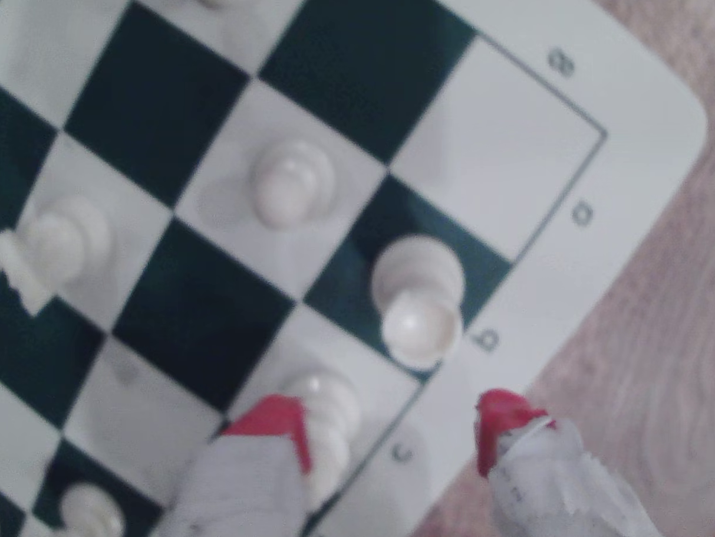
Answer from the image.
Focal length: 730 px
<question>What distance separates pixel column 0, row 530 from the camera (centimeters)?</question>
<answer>about 20 cm</answer>
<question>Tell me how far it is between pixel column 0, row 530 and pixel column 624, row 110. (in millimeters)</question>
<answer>about 227 mm</answer>
